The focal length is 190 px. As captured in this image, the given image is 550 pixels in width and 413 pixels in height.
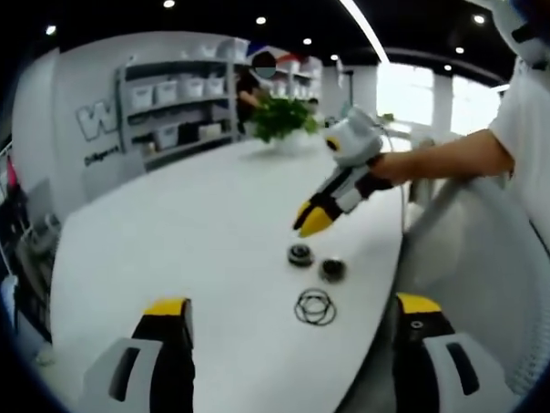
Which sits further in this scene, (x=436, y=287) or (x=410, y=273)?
(x=410, y=273)

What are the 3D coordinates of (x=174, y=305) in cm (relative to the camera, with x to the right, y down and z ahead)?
(-5.7, 5.4, 8.7)

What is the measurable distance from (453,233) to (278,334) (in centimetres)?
29.5

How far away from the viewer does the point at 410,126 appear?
12.170 ft

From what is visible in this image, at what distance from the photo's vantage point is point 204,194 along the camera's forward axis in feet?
1.92

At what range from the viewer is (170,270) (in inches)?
12.07

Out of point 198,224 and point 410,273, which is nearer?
point 410,273

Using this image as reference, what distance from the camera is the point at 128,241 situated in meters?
0.39

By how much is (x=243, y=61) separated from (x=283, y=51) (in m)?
1.68

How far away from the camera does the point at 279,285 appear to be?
0.27 meters

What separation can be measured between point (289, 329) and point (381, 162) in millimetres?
265

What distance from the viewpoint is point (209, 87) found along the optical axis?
1.94 m

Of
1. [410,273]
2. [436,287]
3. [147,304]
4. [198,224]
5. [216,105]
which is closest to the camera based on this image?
[436,287]

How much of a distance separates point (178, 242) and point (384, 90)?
5421 millimetres

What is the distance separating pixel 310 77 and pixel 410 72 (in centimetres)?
265.6

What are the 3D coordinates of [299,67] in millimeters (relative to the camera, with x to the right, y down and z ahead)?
(459, -2966, 3324)

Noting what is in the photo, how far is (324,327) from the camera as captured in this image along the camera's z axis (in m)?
0.20

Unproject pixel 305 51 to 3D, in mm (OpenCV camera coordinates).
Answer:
(662, -3765, 3554)

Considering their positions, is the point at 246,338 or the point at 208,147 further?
the point at 208,147

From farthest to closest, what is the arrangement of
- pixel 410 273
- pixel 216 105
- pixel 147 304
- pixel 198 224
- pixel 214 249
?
pixel 216 105 > pixel 198 224 > pixel 214 249 > pixel 410 273 > pixel 147 304

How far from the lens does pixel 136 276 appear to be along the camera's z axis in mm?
286

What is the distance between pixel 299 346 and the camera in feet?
0.61

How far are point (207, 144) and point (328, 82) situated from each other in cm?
376.4
